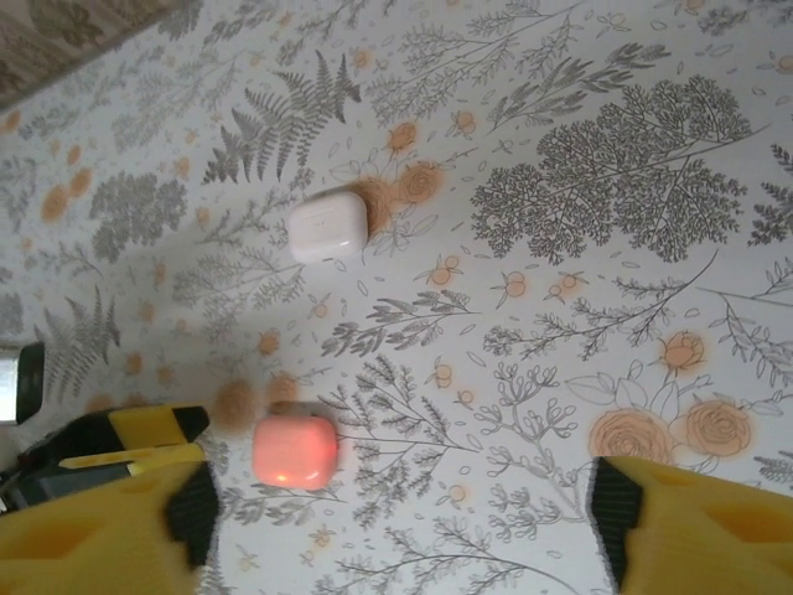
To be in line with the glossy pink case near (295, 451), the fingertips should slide 0.065 meters to the left.
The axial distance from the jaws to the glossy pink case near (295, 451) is 0.161 meters.
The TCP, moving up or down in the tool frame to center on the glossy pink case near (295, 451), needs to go 0.141 meters down.
